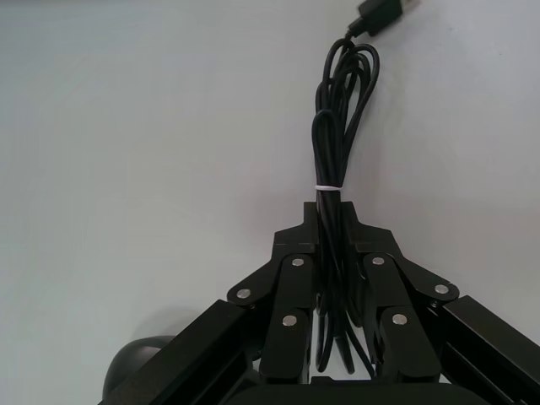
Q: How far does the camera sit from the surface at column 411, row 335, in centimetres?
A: 8.3 cm.
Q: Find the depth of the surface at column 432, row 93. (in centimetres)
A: 17.5 cm.
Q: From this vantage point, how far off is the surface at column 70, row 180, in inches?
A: 10.2 in.
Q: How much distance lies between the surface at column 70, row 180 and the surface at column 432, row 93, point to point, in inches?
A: 9.2 in.
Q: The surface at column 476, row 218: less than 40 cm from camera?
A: Yep.
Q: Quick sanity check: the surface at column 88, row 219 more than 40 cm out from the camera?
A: Nope.
